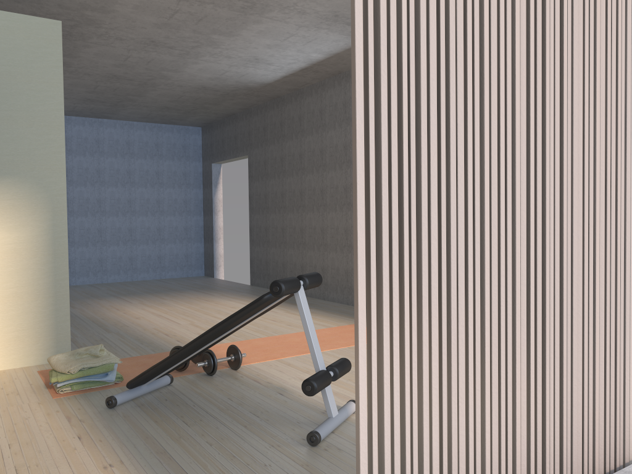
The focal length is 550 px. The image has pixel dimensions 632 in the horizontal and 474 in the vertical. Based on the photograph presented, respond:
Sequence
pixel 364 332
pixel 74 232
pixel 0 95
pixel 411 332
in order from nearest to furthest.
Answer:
pixel 364 332, pixel 411 332, pixel 0 95, pixel 74 232

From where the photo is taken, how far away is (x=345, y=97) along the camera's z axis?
21.2 feet

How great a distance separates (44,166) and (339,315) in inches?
126

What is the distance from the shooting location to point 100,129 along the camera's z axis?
30.1 feet

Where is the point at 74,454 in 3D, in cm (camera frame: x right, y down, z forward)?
(-108, 97, 244)

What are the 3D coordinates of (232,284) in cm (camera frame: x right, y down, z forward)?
(-133, 77, 876)

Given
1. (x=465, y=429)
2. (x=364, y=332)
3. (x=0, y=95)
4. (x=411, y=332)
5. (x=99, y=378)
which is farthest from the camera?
(x=0, y=95)

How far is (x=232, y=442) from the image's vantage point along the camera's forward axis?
100 inches

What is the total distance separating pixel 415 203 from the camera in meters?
1.20

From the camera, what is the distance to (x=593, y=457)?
1.63 metres

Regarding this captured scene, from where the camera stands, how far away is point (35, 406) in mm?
3084

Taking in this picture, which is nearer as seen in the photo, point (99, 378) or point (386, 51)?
point (386, 51)

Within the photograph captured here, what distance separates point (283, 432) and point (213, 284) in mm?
6330

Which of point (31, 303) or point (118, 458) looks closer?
point (118, 458)

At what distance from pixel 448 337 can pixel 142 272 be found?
8.98m

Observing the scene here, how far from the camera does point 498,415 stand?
1388mm

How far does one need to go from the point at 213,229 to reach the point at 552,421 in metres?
8.74

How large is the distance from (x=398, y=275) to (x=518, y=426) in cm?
59

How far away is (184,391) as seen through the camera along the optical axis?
3314 millimetres

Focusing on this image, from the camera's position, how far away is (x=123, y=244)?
9427 mm

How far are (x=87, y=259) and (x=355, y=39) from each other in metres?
8.93

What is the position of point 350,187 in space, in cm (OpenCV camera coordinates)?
(40, -58, 644)

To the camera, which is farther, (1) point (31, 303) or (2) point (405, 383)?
(1) point (31, 303)
